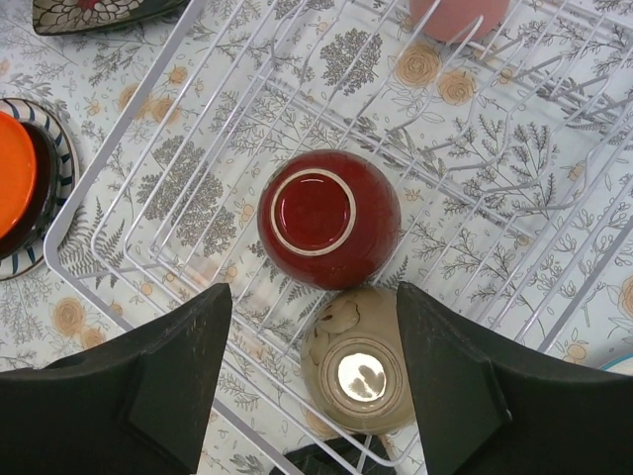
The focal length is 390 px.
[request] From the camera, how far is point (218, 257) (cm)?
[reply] Approx. 37.2 cm.
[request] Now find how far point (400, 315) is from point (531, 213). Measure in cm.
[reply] Approx. 22.3 cm.
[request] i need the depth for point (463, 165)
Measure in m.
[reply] Approx. 0.327 m.
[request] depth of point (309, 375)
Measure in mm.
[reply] Approx. 271 mm.
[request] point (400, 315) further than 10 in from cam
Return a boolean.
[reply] False
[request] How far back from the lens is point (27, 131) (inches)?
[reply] Approx. 15.4 in.
